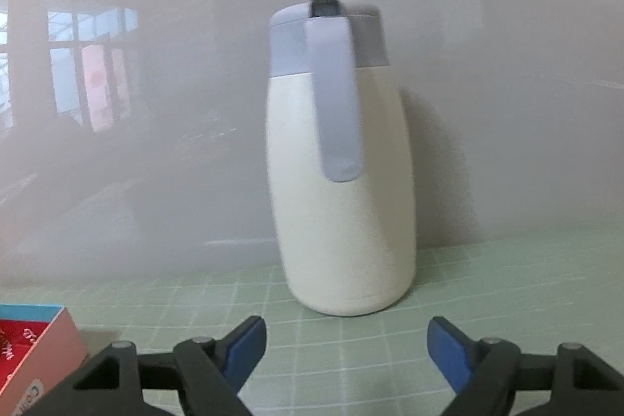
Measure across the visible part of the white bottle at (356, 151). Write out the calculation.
True span ≈ 11.7 cm
Edges: (267, 159), (409, 147)
Span in the image = √((409 - 267)² + (159 - 147)²) = 143 px
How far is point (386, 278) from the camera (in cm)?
31.6
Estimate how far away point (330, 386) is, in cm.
25.3
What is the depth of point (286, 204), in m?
0.297
